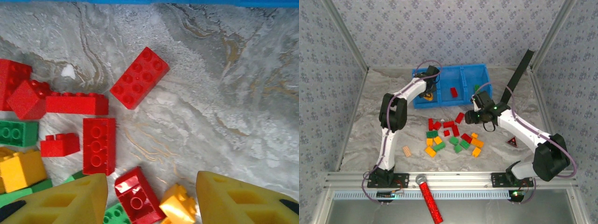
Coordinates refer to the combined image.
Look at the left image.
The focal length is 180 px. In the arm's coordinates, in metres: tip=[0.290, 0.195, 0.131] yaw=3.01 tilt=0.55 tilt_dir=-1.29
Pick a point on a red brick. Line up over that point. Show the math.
Red brick: at (138, 199)
Where the gripper would land: (175, 149)
Offset right in the picture ≈ -0.040 m
Offset up in the picture ≈ -0.053 m
Picture right, in the arm's axes = (cos(yaw), sin(yaw)) = (cos(3.01), sin(3.01)) = (-0.991, 0.131)
Picture up, in the arm's axes = (-sin(yaw), cos(yaw)) = (-0.131, -0.991)
Move = offset right × picture right + offset up × picture up = -0.040 × (-0.991, 0.131) + (-0.053) × (-0.131, -0.991) = (0.047, 0.047) m
Goal = tip + move = (0.290, 0.195) + (0.047, 0.047) = (0.337, 0.242) m
Distance to move = √(0.047² + 0.047²) = 0.066 m
Lined up before the move (within 0.02 m)? 0.066 ≥ 0.02, so no
